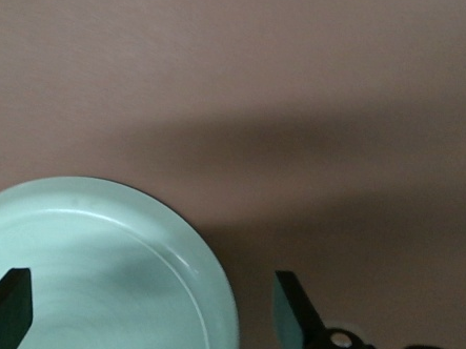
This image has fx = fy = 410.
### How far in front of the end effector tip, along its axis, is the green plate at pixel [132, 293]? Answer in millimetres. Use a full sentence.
Counting only the direction the gripper points, the green plate at pixel [132, 293] is ahead of the jaw tips by 40 millimetres.

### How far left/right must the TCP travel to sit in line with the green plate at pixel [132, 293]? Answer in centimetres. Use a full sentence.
To line the gripper up with the green plate at pixel [132, 293], it needs to move 1.4 centimetres left.

